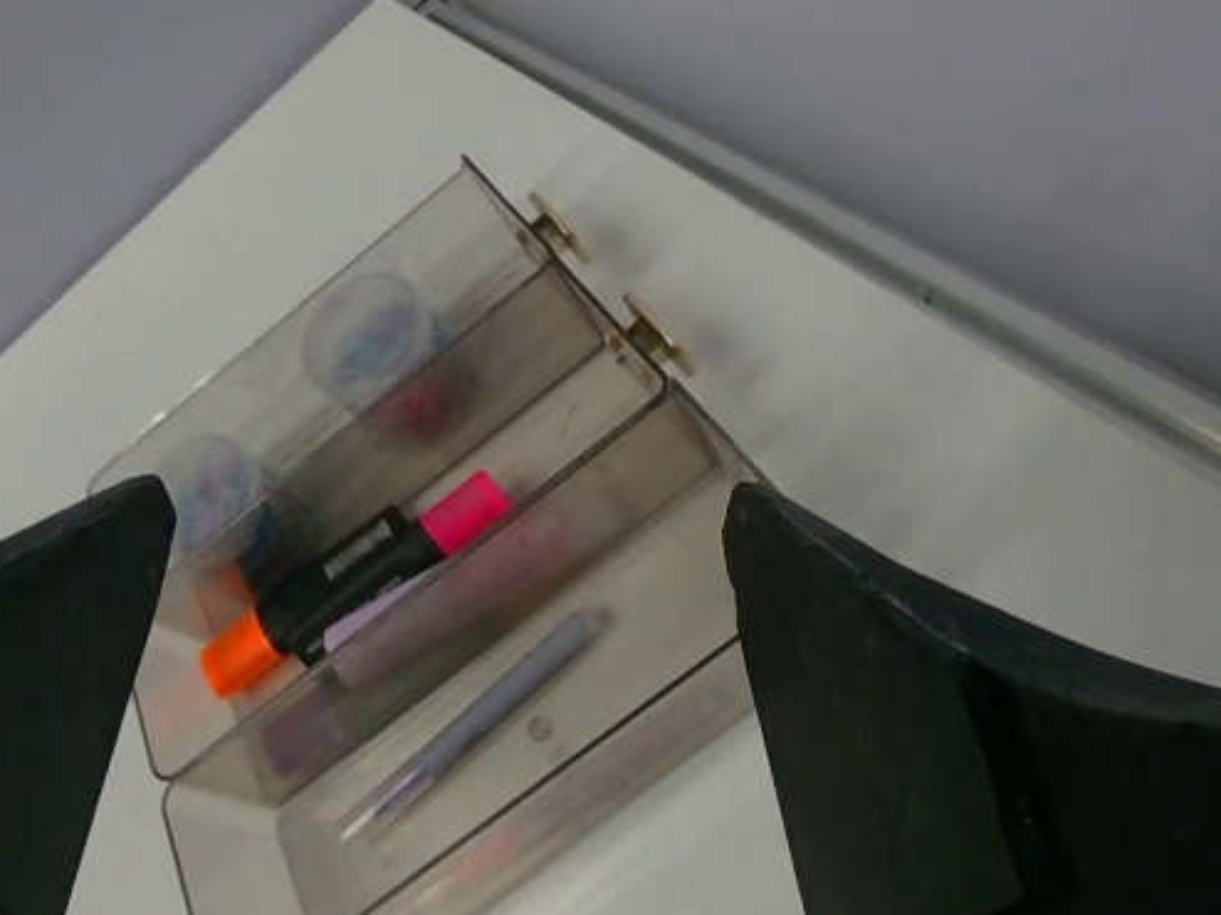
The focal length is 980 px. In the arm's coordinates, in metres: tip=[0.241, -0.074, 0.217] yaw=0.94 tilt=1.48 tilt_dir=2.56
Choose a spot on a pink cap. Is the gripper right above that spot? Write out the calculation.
Pink cap: at (475, 503)
Spot straight below the gripper: (788, 775)
Error right in the image ≈ -0.096 m
Error up in the image ≈ 0.104 m
Image right, in the arm's axes = (cos(yaw), sin(yaw)) = (cos(0.94), sin(0.94)) = (0.590, 0.808)
Image up, in the arm's axes = (-sin(yaw), cos(yaw)) = (-0.808, 0.590)
Move = error right × image right + error up × image up = -0.096 × (0.590, 0.808) + 0.104 × (-0.808, 0.590) = (-0.141, -0.016) m
New position = tip + move = (0.241, -0.074) + (-0.141, -0.016) = (0.100, -0.090) m
Length of the move = √((-0.141)² + (-0.016)²) = 0.142 m
Lined up (within 0.02 m)? 0.142 ≥ 0.02, so no
